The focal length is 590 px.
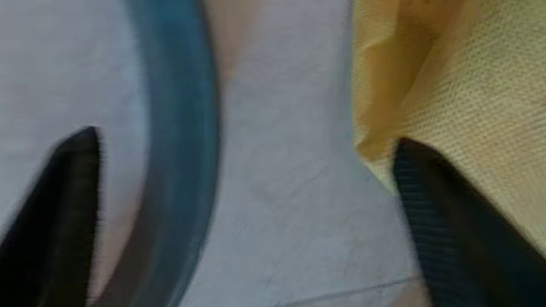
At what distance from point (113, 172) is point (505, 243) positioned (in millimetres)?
104

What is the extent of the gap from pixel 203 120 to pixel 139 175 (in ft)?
0.082

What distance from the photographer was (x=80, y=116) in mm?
146

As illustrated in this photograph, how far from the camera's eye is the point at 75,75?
0.139 m

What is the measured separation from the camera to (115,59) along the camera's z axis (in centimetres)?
14.2

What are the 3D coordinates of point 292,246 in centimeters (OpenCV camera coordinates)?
(0.6, 3.3, 20.7)

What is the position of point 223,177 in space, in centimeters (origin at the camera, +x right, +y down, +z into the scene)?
(-1.5, 0.7, 17.3)

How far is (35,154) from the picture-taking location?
145 mm

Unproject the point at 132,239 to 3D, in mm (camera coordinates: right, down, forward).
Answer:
(-41, 25, 167)

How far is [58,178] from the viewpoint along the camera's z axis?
0.090 m

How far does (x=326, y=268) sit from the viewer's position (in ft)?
0.734

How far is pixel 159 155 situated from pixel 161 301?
4.3 centimetres

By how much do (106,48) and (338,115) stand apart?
0.072 m

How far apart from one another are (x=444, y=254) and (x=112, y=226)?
10.5cm

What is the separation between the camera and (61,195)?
0.088 m

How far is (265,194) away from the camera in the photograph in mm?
185

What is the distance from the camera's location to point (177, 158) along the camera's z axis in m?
0.158
